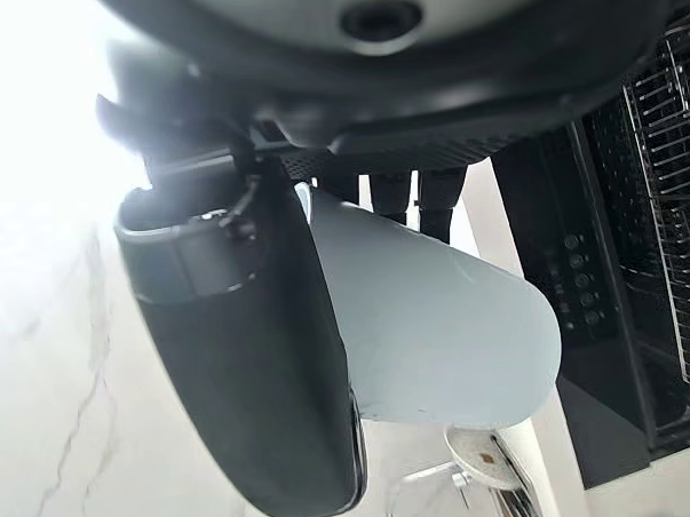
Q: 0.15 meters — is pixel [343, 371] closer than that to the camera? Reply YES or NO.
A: YES
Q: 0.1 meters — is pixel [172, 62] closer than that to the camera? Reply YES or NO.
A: YES
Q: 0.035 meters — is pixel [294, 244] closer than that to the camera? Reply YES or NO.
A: NO
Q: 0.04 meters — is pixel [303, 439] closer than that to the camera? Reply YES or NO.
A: NO
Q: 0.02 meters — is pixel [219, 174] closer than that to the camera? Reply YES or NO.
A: NO
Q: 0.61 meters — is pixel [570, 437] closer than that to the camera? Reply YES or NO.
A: YES
